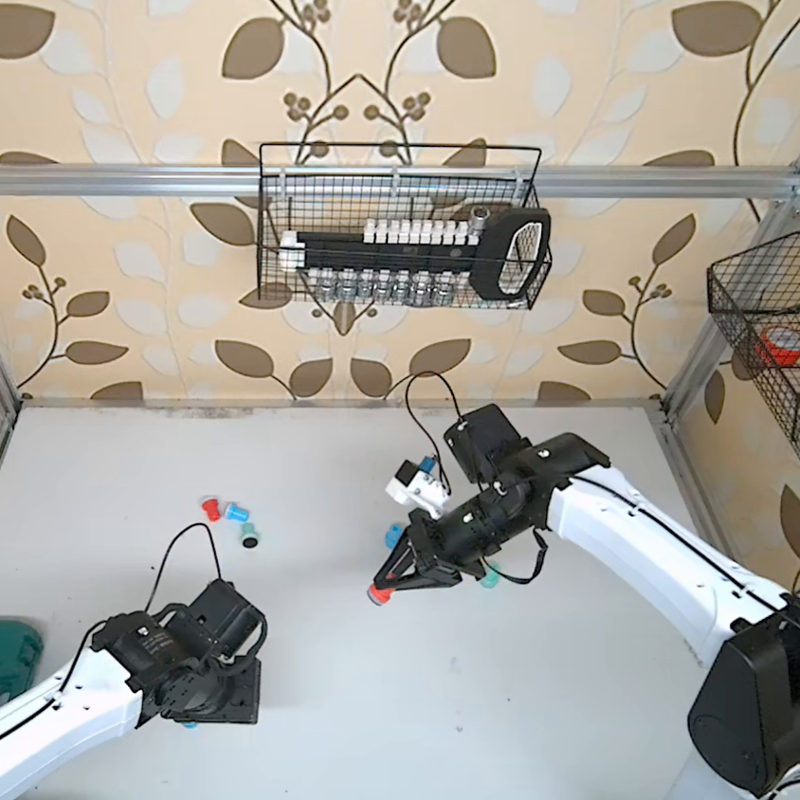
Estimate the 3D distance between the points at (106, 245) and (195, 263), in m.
0.13
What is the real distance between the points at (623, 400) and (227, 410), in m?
0.71
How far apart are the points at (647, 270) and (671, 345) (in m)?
0.17
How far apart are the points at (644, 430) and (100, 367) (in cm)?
94.4
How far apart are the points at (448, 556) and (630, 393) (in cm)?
71.4
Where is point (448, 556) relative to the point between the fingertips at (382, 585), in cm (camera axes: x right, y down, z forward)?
6.1, -4.1, -7.1
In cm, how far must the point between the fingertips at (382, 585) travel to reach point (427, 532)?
10.8
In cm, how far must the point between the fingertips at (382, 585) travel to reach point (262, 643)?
18.8
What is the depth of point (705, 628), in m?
0.49
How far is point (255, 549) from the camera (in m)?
1.04
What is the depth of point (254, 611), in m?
0.65
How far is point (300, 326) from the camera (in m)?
1.14
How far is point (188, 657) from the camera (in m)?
0.58
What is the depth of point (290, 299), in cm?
110.7
